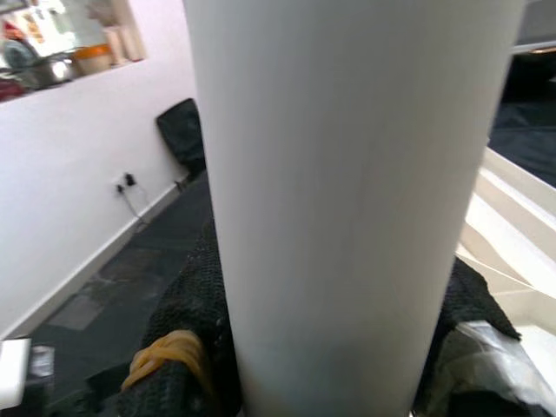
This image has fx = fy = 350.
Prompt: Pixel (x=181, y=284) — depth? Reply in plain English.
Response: Measured from the camera, pixel (x=181, y=284) is 2.6 in away.

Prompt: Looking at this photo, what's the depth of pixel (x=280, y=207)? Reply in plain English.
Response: Relative to the camera, pixel (x=280, y=207) sits at a depth of 2.0 in.

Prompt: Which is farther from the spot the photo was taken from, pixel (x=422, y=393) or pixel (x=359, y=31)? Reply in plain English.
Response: Of pixel (x=422, y=393) and pixel (x=359, y=31), the one with the larger depth is pixel (x=422, y=393).

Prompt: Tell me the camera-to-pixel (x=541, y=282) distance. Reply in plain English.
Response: Along the camera's viewing axis, pixel (x=541, y=282) is 13.9 in out.

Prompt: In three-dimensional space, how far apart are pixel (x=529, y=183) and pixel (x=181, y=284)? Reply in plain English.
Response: Measured in 3D, the distance from pixel (x=529, y=183) to pixel (x=181, y=284) is 22.1 in.

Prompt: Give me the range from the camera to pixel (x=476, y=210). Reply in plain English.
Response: In camera coordinates, pixel (x=476, y=210) has a depth of 18.6 in.

